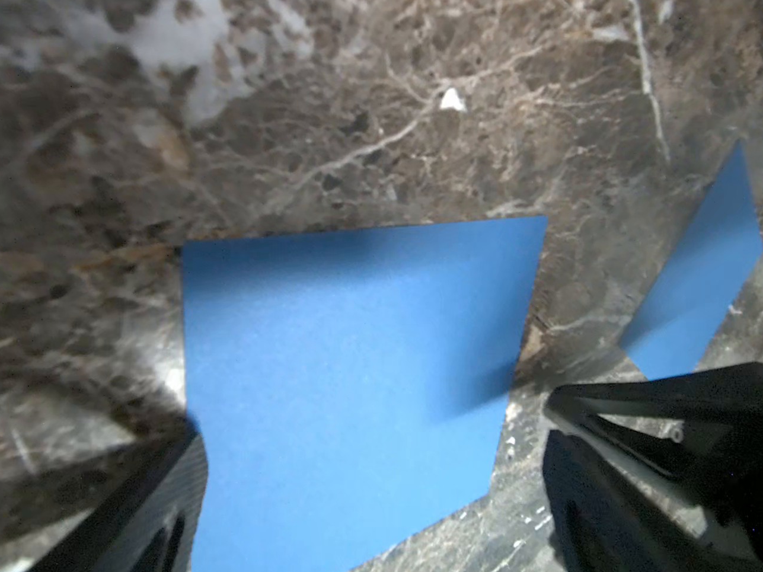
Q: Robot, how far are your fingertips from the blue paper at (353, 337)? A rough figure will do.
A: About 1 in.
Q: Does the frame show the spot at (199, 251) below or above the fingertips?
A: Above.
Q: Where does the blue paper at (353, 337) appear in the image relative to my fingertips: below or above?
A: Above.
